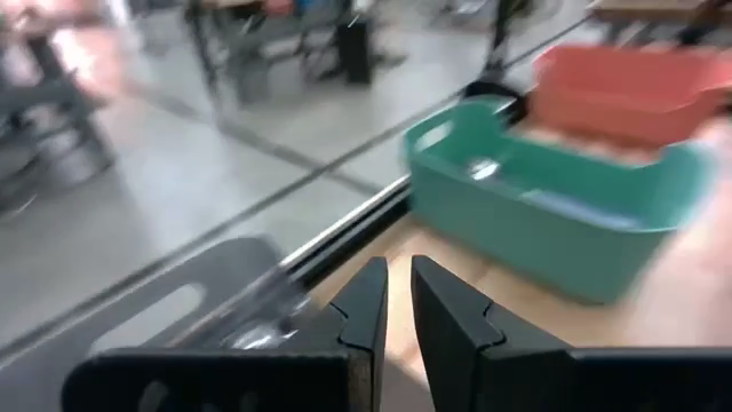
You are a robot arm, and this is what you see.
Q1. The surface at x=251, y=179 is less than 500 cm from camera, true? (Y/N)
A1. Y

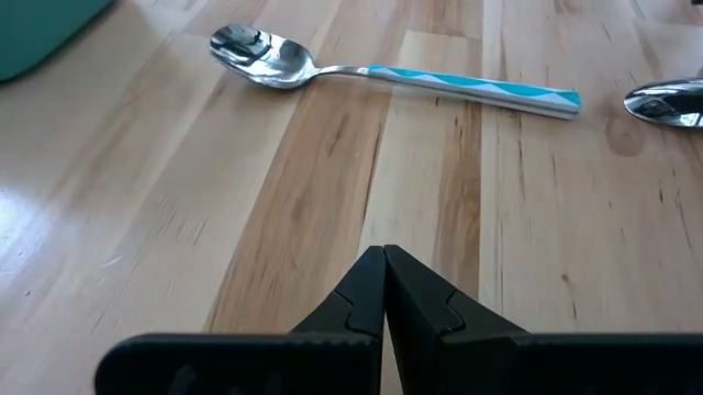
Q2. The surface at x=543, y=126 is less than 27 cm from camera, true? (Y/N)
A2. Y

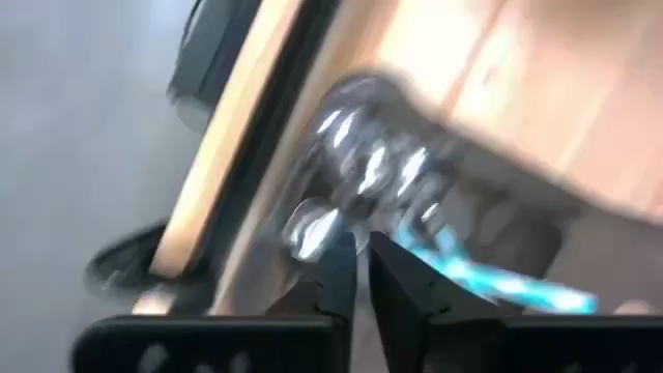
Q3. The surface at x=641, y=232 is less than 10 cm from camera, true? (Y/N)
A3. N

